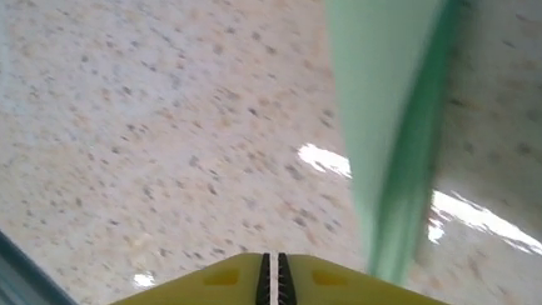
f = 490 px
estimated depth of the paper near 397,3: 11.1 cm
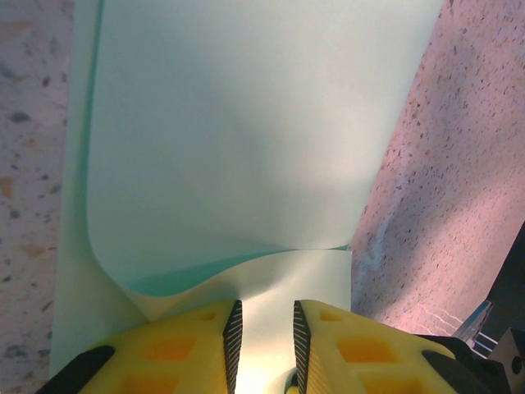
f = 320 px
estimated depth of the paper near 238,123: 7.1 cm
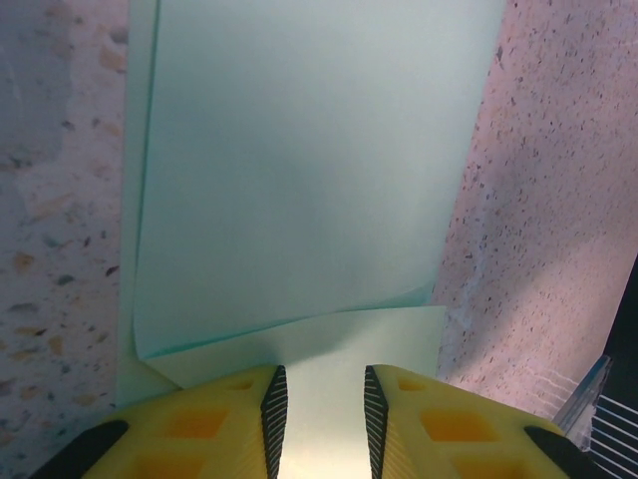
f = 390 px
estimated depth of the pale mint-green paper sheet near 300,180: 8.1 cm
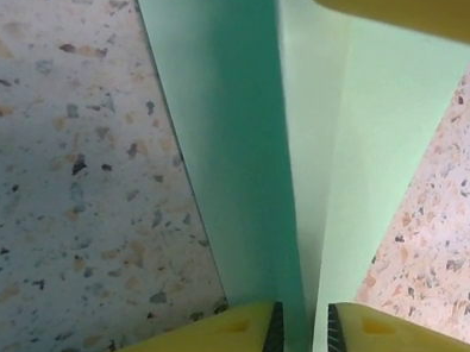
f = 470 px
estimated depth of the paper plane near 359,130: 10.8 cm
